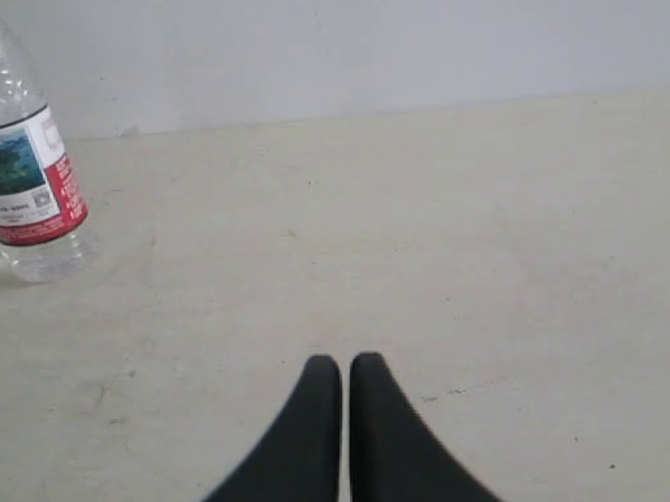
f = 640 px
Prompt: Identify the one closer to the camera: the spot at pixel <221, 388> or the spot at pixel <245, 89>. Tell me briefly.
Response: The spot at pixel <221, 388> is in front.

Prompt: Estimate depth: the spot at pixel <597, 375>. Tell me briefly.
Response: Depth: 0.354 meters.

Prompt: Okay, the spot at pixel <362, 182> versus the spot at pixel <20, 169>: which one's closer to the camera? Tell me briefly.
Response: That's the spot at pixel <20, 169>.

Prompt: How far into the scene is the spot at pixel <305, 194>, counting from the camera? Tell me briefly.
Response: That's 0.553 meters.

